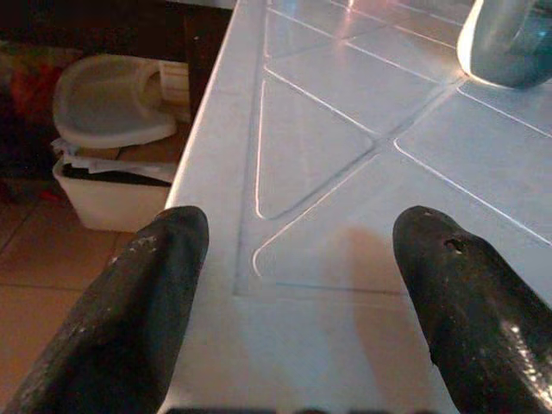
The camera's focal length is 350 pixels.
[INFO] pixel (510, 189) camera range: 16.7 cm.
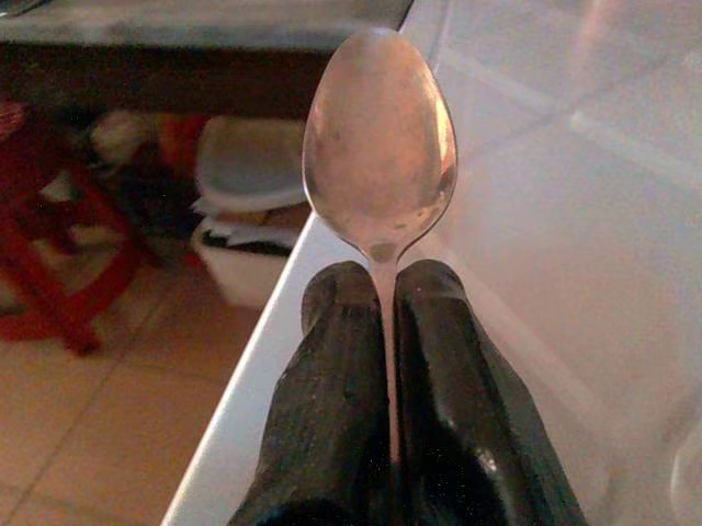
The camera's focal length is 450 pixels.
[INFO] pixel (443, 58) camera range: 27.4 cm.
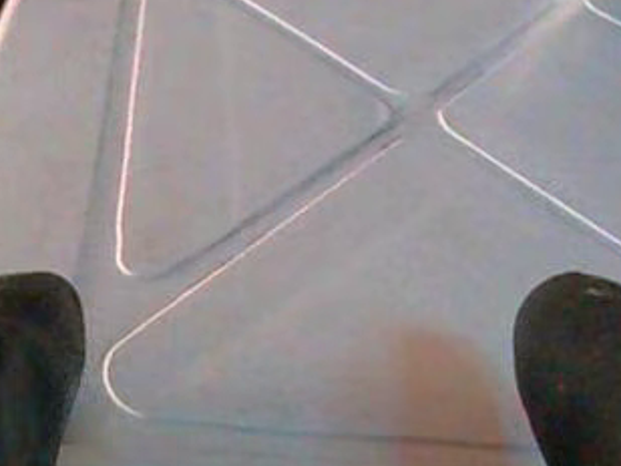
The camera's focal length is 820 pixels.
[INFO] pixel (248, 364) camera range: 12.1 cm.
